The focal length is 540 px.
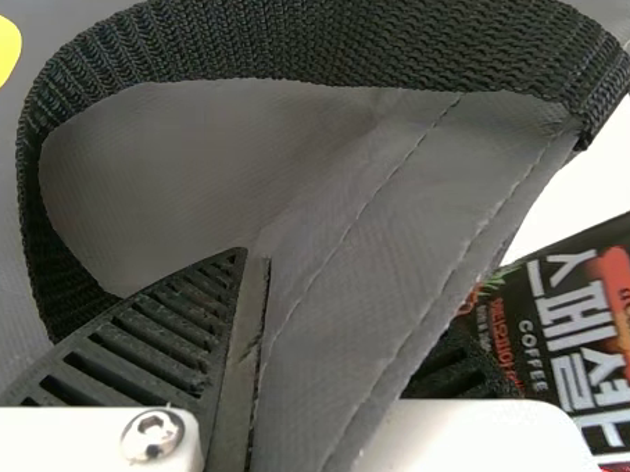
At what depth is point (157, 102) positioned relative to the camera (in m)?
0.281

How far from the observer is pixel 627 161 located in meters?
0.457

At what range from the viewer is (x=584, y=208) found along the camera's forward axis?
1.422 feet

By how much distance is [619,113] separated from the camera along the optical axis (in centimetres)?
46.4
